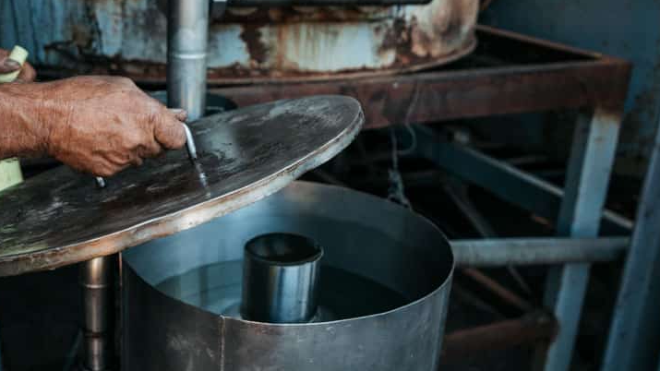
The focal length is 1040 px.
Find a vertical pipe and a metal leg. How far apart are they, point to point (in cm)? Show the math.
Vertical pipe: pixel (281, 279), depth: about 92.5 cm
Metal leg: pixel (575, 225), depth: about 148.8 cm
Gap across the image: about 44.1 cm
Depth gap = 148.8 - 92.5 = 56.3 cm
Straight-line distance = sqrt(gap across the image^2 + depth gap^2) = sqrt(44.1^2 + 56.3^2) = 71.5 cm
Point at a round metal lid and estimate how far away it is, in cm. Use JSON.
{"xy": [148, 191], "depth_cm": 85.9}
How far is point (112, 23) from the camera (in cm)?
121.5
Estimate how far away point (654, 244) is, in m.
1.401
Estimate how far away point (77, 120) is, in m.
0.808
